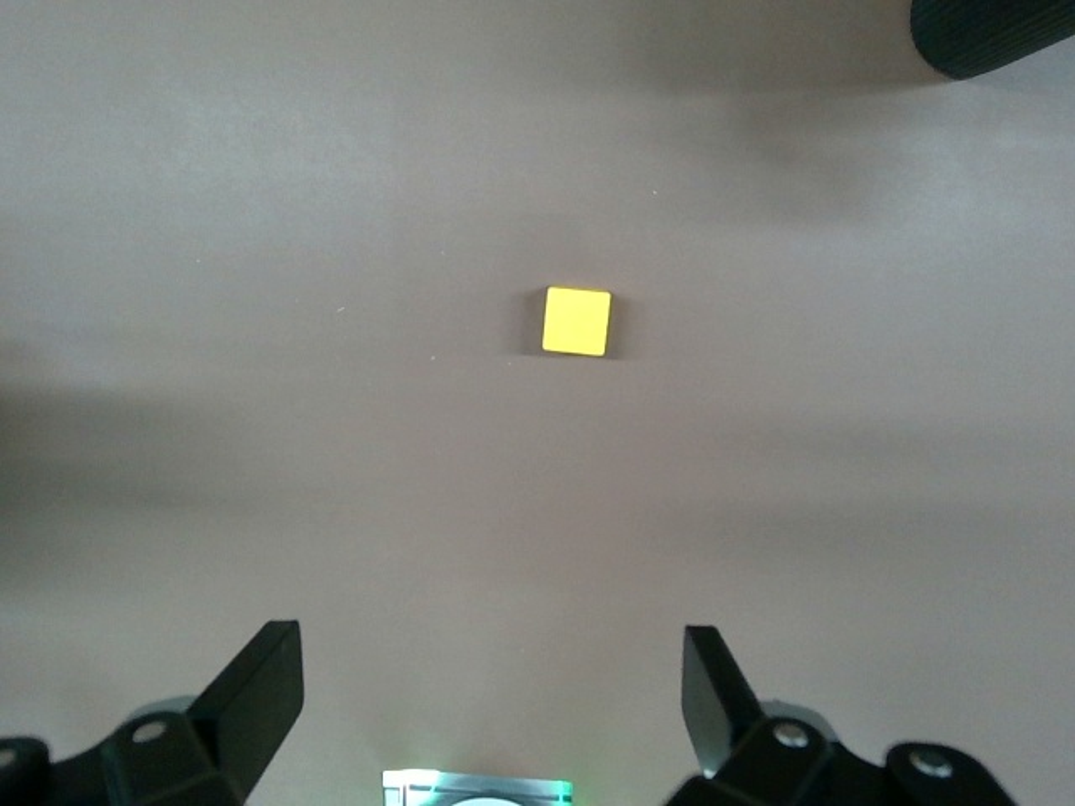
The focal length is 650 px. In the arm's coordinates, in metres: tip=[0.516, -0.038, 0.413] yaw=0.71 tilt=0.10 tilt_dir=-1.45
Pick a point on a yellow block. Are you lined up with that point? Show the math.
Yellow block: at (576, 311)
Spot straight below the gripper: (549, 381)
Gap right in the picture ~ 0.023 m
Gap up in the picture ~ 0.063 m
Picture right, in the arm's axes = (cos(yaw), sin(yaw)) = (cos(0.71), sin(0.71)) = (0.758, 0.652)
Picture up, in the arm's axes = (-sin(yaw), cos(yaw)) = (-0.652, 0.758)
Move = gap right * picture right + gap up * picture up = 0.023 * (0.758, 0.652) + 0.063 * (-0.652, 0.758) = (-0.024, 0.063) m
Goal = tip + move = (0.516, -0.038) + (-0.024, 0.063) = (0.492, 0.025) m
Length of the move = sqrt((-0.024)**2 + 0.063**2) = 0.067 m
Lined up (within 0.02 m)? 0.067 >= 0.02, so no
